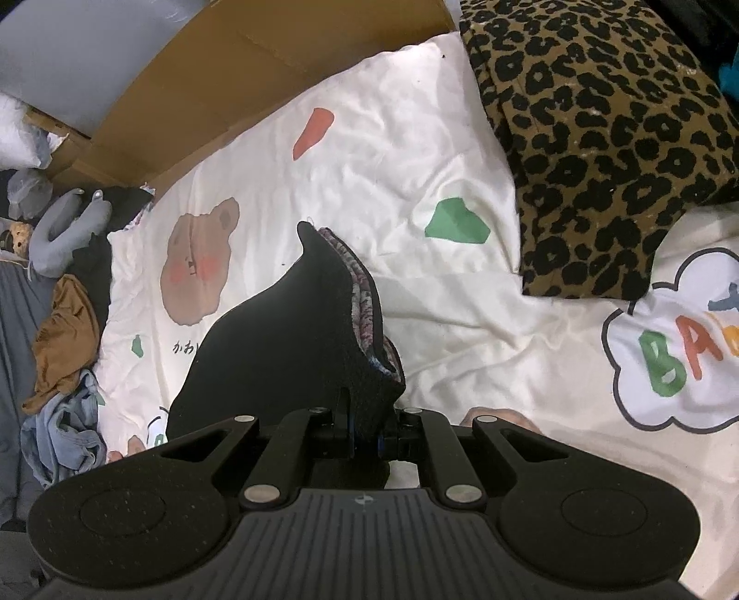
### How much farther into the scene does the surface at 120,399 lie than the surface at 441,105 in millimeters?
212 mm

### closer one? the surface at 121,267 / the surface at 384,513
The surface at 384,513

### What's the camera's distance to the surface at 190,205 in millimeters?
496 mm

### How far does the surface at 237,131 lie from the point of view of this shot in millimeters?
526 mm

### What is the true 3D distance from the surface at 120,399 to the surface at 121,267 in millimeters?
276 mm

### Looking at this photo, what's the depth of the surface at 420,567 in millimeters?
40 mm

